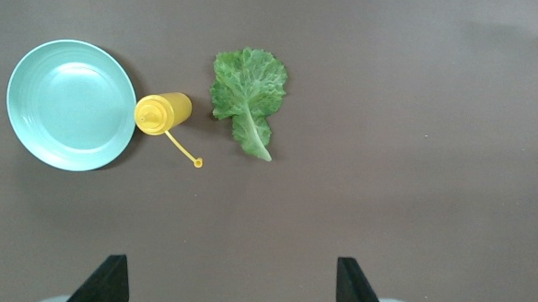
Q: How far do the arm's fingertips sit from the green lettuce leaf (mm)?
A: ~388 millimeters
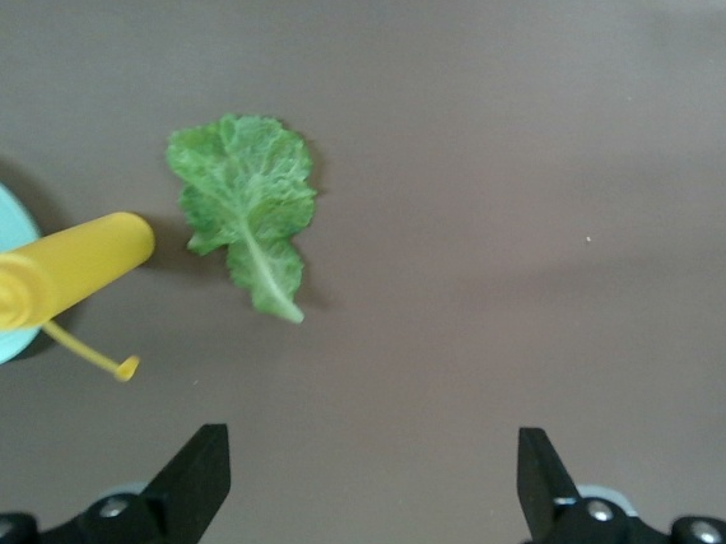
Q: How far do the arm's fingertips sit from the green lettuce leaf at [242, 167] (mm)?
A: ~285 millimeters
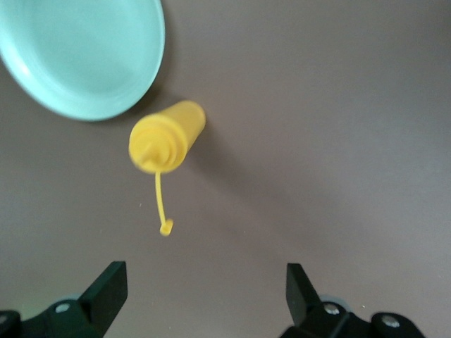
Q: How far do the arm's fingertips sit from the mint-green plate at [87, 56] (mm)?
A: ~303 millimeters
